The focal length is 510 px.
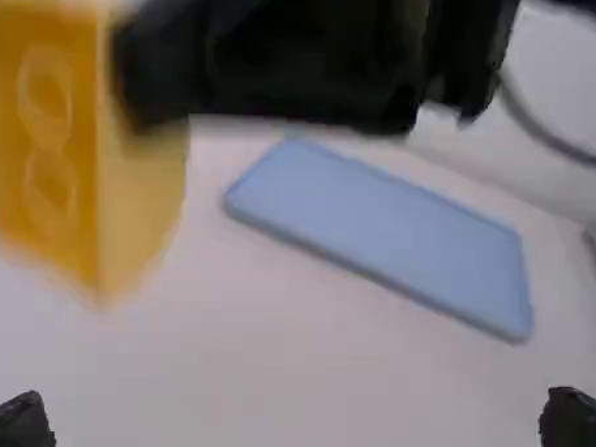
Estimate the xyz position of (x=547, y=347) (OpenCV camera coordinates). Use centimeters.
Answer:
(27.5, 13.7, 55.7)

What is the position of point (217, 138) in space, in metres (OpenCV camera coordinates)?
(-0.118, -0.123, 0.745)

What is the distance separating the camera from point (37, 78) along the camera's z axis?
0.257 ft

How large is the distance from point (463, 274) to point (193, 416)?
38.9 cm

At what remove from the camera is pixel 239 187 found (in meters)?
0.624

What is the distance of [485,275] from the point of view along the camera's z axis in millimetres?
634

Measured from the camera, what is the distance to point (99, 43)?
7.2 centimetres

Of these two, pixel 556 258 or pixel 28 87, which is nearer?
pixel 28 87

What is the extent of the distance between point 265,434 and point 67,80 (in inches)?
13.10

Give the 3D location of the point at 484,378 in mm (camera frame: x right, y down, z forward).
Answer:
(178, 148, 483)

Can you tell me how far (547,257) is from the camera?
750mm

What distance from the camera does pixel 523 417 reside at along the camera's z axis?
454 mm

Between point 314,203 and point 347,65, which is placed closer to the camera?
point 347,65

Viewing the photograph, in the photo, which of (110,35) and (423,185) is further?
(423,185)

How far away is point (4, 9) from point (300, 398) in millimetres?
365

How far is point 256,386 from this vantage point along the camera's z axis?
39.3cm

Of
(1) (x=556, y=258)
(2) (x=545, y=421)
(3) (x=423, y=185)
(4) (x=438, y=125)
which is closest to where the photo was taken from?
(2) (x=545, y=421)

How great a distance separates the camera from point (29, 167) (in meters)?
0.086

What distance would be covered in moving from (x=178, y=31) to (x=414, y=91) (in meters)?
0.063

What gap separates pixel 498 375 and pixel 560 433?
1.457ft

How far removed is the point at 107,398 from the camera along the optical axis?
346 millimetres

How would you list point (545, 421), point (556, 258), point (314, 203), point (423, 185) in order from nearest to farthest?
point (545, 421) → point (314, 203) → point (556, 258) → point (423, 185)
